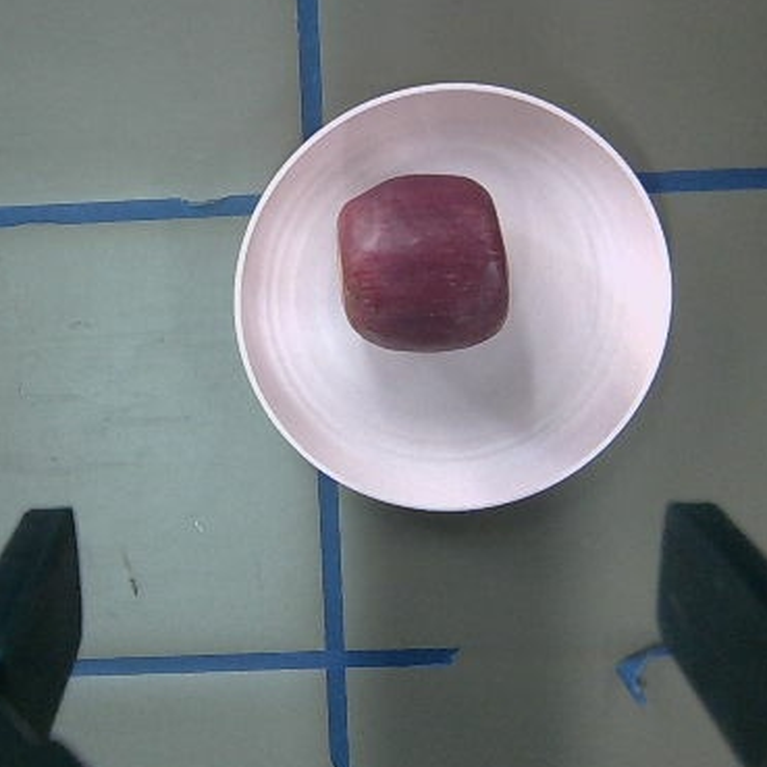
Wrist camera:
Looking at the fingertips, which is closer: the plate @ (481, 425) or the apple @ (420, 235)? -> the apple
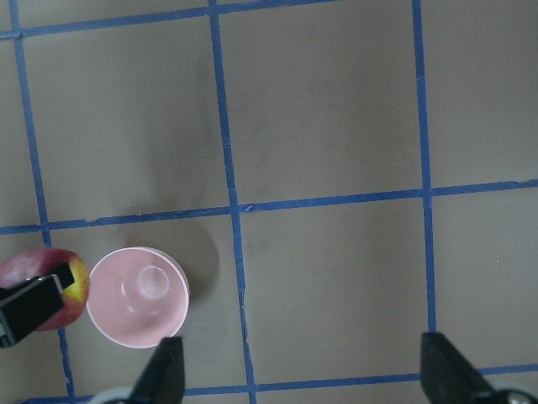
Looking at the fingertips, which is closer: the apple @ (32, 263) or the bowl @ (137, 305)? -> the apple
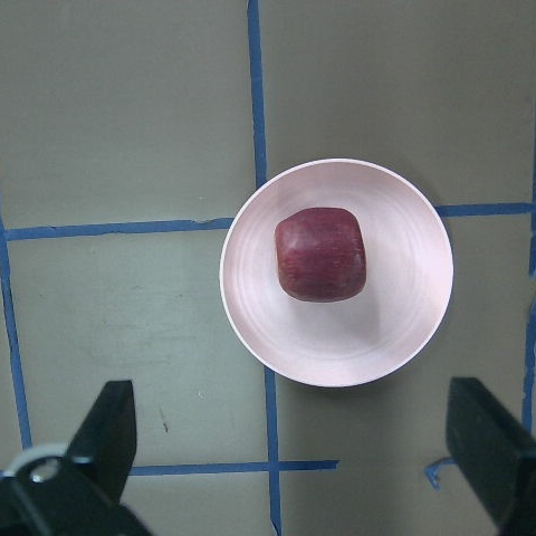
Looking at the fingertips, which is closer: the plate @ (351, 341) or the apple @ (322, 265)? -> the apple
